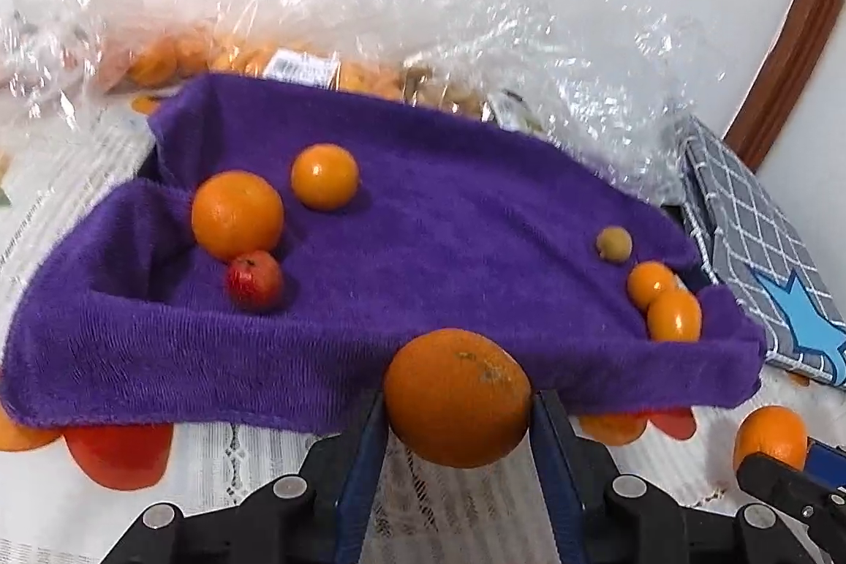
To grasp the orange at x=455, y=391, what opening width is needed?
Answer: About 37 mm.
Out of the orange at x=455, y=391 and the small red fruit at x=255, y=282, which is closer in?
Answer: The orange.
